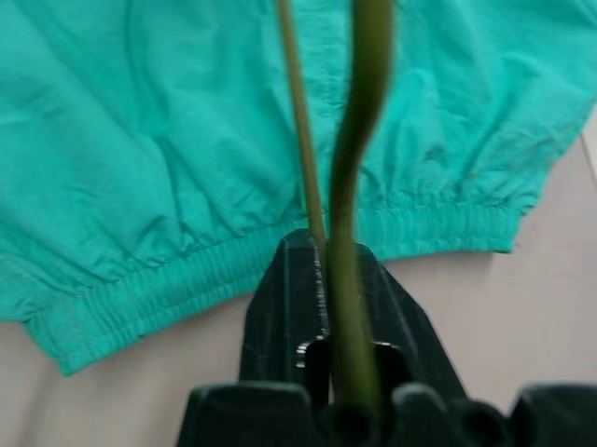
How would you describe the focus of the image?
The image is soft overall, and the parts closest to the camera are noticeably blurred.
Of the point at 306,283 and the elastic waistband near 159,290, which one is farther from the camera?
The elastic waistband near 159,290.
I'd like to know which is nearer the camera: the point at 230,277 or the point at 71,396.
The point at 230,277.
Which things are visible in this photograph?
A teal garment with a gathered hem, a pale surface, a black gripper and two olive-green cable-like strands are visible.
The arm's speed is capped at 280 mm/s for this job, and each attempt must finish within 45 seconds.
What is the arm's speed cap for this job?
280 mm/s
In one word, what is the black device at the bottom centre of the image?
Gripper
